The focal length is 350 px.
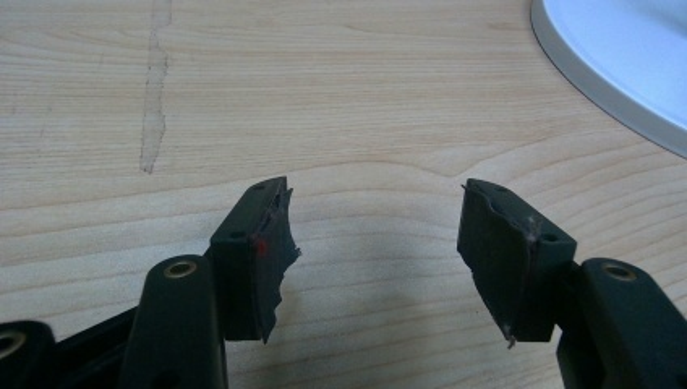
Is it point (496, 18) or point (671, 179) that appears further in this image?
point (496, 18)

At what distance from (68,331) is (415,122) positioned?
15.1cm

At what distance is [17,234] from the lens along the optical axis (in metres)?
0.12

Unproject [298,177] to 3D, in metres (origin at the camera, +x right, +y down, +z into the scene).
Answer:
(-0.018, -0.007, 0.143)

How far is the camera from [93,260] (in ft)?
0.38

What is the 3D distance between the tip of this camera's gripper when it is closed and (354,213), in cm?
2.3

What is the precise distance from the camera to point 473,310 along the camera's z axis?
120 millimetres

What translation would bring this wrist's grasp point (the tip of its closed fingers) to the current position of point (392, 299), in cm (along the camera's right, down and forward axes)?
(0.7, 2.8, 0.6)

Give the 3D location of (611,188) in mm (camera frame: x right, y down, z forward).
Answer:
(120, -3, 156)

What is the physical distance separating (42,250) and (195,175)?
0.177ft

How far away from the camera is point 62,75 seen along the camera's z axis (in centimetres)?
15.9

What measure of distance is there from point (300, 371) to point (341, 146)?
0.09m

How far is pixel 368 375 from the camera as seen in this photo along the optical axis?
10.7 centimetres

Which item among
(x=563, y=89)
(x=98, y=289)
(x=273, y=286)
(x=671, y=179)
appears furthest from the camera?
(x=563, y=89)

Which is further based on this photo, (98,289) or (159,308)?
(98,289)

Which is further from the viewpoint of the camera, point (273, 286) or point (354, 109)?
point (354, 109)

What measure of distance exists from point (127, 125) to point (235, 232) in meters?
0.11

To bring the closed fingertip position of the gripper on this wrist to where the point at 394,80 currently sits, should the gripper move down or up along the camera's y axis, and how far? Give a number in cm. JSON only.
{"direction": "up", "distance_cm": 6.6}

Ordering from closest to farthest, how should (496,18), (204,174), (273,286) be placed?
(273,286) < (204,174) < (496,18)

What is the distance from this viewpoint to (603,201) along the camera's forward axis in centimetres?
15.2

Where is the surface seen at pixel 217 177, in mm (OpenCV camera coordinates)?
(-50, -7, 139)

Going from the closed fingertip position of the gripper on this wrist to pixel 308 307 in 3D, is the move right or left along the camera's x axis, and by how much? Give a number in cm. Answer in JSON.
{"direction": "left", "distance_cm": 2.1}

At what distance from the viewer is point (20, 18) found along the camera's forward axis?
0.579 feet

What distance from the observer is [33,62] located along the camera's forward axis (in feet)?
0.53

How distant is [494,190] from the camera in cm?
8.7

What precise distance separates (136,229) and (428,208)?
0.357 ft

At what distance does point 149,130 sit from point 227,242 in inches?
4.13
